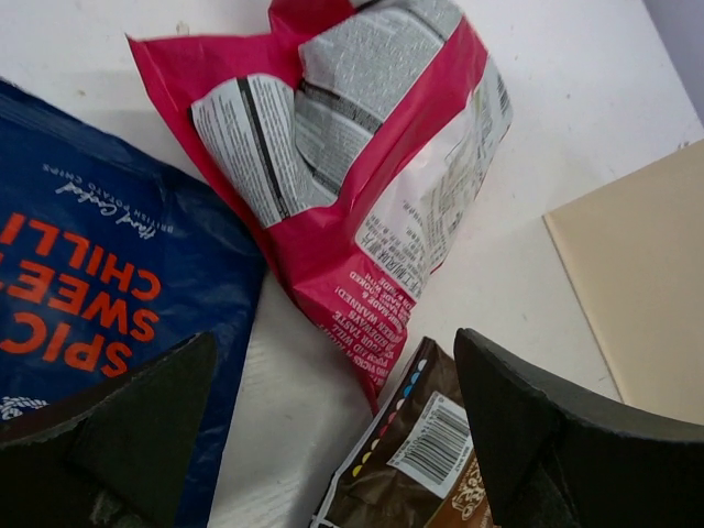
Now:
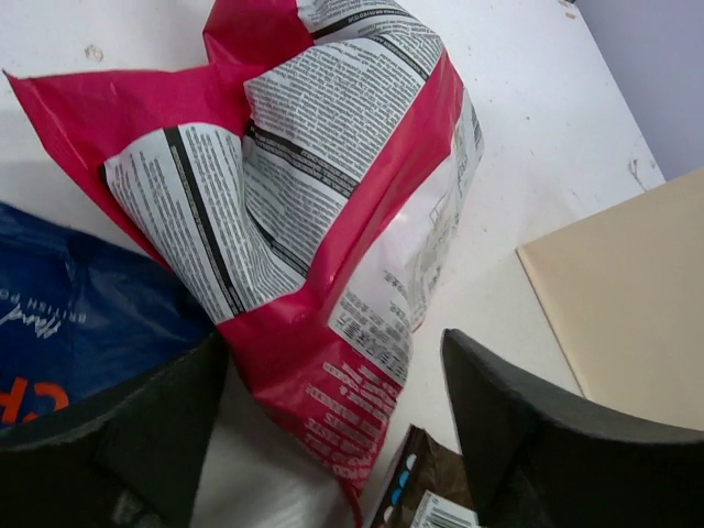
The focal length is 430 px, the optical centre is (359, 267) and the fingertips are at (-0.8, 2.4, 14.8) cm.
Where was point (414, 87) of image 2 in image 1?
[433, 48]
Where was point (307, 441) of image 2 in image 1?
[334, 331]
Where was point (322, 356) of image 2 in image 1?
[349, 265]
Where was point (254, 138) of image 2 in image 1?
[304, 91]
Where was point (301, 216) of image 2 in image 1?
[337, 148]
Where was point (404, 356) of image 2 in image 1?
[418, 275]
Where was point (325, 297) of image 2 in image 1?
[352, 209]
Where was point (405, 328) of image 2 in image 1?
[419, 251]
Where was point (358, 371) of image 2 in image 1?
[378, 282]
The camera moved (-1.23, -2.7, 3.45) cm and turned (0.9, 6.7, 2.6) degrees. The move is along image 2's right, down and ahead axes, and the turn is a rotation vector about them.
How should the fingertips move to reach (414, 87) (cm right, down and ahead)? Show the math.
In image 1: (433, 48)
Lens distortion: small
Corrected for the turn = (433, 48) rotated by (-0.9, -6.7, -2.6) degrees = (372, 57)
Parallax in x = 372 - 414 = -42 px
Pixels from centre = 372 - 359 = 13 px
Depth = (focal length * move right - pixels from centre * move ahead) / parallax = (430 * (-1.23) - 13 * 3.45) / (-42) = (-528.9 - 44.85) / (-42) = -573.75 / (-42) = 13.7 cm
Right of the camera = (x - centre x) * depth / focal length = (414 - 359) * 13.7 / 430 = 1.8 cm
Down from the camera = (y - centre y) * depth / focal length = (87 - 267) * 13.7 / 430 = -5.7 cm
From the fingertips = (right, down, depth) - fingertips = (1.8, -5.7, 13.7) - (-0.8, 2.4, 14.8) = (2.6, -8.1, -1.1) cm
Between the fingers? no
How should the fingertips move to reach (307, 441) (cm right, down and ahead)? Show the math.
In image 1: (334, 331)
Lens distortion: small
Corrected for the turn = (334, 331) rotated by (-0.9, -6.7, -2.6) degrees = (286, 341)
Parallax in y = 341 - 441 = -100 px
Pixels from centre = 341 - 267 = 74 px
Depth = (focal length * move down - pixels from centre * move ahead) / parallax = (430 * (-2.7) - 74 * 3.45) / (-100) = (-1161 - 255.3) / (-100) = -1416.3 / (-100) = 14.2 cm
Right of the camera = (x - centre x) * depth / focal length = (307 - 359) * 14.2 / 430 = -1.7 cm
Down from the camera = (y - centre y) * depth / focal length = (441 - 267) * 14.2 / 430 = 5.7 cm
From the fingertips = (right, down, depth) - fingertips = (-1.7, 5.7, 14.2) - (-0.8, 2.4, 14.8) = (-0.9, 3.3, -0.6) cm
Between the fingers? maybe
